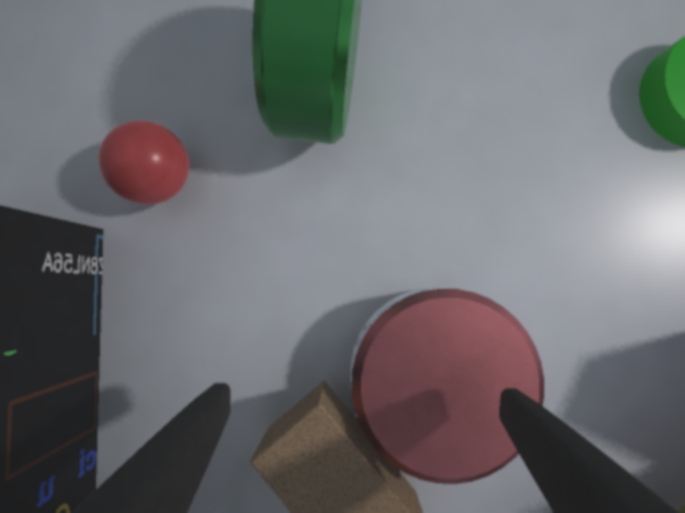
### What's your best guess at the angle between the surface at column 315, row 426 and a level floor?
around 0°

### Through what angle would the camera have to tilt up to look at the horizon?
around 86°

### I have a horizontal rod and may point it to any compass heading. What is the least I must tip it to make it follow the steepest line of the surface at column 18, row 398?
around 90°

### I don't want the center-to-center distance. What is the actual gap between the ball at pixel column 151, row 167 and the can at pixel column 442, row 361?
around 11.2 cm

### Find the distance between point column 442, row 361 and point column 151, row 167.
around 15.4 cm

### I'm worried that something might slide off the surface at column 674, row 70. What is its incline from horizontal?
around 0°

